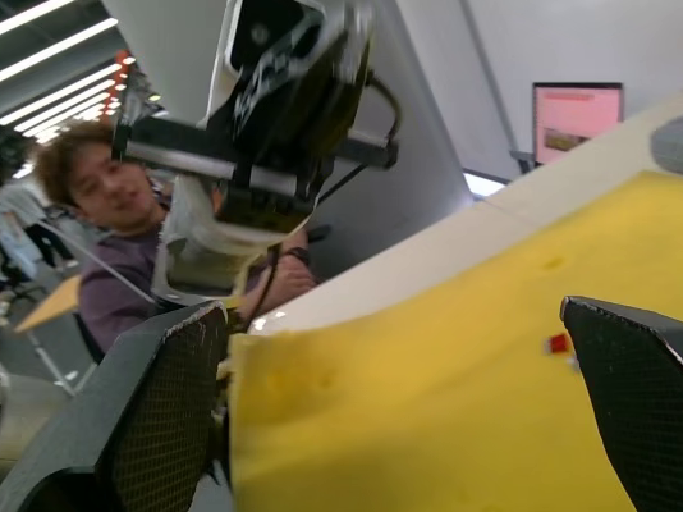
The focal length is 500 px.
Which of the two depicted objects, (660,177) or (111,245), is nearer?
(660,177)

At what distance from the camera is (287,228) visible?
0.223 m

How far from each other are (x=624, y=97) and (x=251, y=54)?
116.1cm

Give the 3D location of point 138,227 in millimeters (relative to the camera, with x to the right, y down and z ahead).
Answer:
(-409, -57, 1034)

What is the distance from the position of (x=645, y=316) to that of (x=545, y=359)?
1.091ft

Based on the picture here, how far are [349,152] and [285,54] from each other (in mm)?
61

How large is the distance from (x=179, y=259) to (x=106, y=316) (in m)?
0.807

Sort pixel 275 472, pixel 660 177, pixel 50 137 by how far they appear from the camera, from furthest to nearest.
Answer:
pixel 50 137 > pixel 660 177 > pixel 275 472

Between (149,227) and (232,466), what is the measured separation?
2.315 ft

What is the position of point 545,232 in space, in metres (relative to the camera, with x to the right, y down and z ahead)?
(0.231, -0.026, 0.570)

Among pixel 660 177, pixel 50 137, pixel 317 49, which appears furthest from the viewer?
pixel 50 137

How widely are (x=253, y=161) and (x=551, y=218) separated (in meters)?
0.504

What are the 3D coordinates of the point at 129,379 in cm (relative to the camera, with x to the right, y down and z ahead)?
(-2.8, 1.6, 6.7)

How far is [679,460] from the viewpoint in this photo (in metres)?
0.068

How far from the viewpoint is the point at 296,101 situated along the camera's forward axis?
0.545ft

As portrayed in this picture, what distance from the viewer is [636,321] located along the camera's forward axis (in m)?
0.079

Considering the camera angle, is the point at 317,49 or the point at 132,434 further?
the point at 317,49

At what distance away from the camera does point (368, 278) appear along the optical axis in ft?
2.292

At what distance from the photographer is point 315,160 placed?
0.201 metres

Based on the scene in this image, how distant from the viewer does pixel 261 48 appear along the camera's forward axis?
0.764ft

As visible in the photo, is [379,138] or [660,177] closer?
[379,138]

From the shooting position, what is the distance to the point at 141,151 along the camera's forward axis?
180mm

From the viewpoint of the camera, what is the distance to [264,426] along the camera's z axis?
1.585ft
